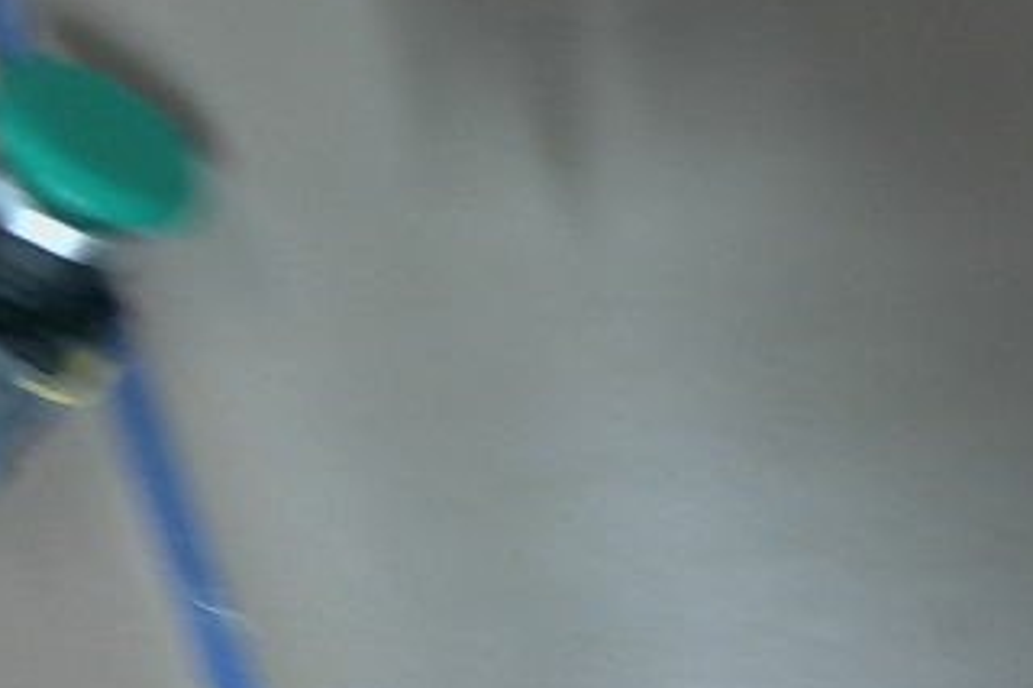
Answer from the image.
Q: How much distance separates the camera from the green button located at (82, 140)? A rough figure will do. Answer in a sentence.
A: Along the camera's viewing axis, the green button located at (82, 140) is 11 inches out.
Q: Set the gripper width for the green button located at (82, 140): how wide is it? A rough figure will do. Answer in a sentence.
A: The width across the green button located at (82, 140) works out to 1 inch.
